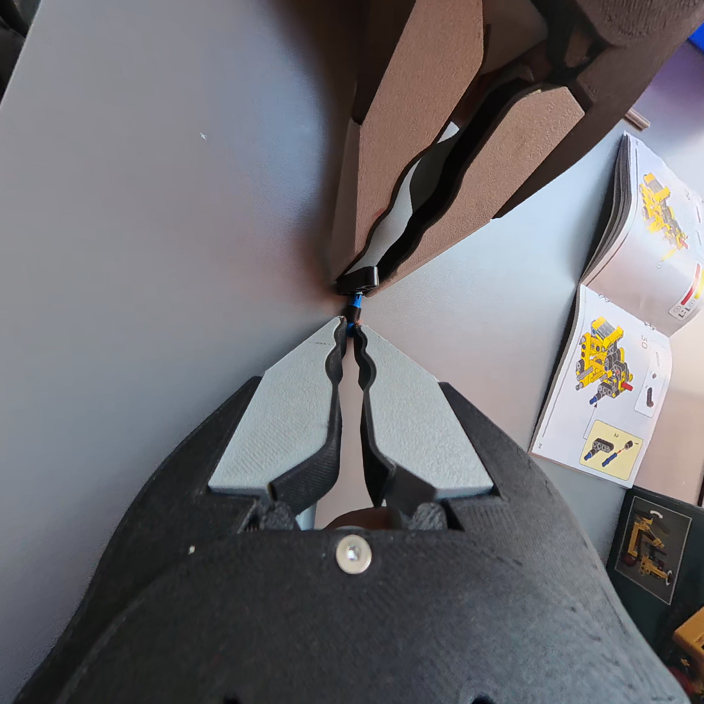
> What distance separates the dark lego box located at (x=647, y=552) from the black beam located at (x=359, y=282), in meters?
0.257 meters.
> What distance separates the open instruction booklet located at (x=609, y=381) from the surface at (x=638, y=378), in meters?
0.028 meters.
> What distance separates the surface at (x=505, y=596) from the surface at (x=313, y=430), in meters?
0.050 meters.
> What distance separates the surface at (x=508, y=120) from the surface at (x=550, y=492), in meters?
0.113 meters.
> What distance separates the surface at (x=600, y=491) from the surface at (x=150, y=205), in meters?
0.321 meters.
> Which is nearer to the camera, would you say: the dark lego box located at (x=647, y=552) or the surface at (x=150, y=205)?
The surface at (x=150, y=205).
